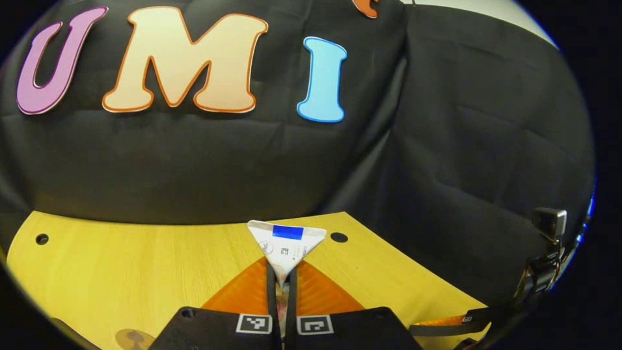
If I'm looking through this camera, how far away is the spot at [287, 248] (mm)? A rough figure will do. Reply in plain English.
From the viewpoint of this photo, the spot at [287, 248] is 130 millimetres away.

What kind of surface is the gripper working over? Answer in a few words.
a yellowish wooden tabletop

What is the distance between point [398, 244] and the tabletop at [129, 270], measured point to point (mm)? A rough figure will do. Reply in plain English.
Measured point to point, point [398, 244] and the tabletop at [129, 270] are 869 millimetres apart.

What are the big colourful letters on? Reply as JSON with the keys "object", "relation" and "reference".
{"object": "colourful letters", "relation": "on", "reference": "black cloth"}

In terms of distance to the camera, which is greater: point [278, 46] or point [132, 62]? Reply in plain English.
Of point [278, 46] and point [132, 62], the one sitting further away is point [278, 46].

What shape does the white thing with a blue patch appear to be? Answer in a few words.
roughly triangular

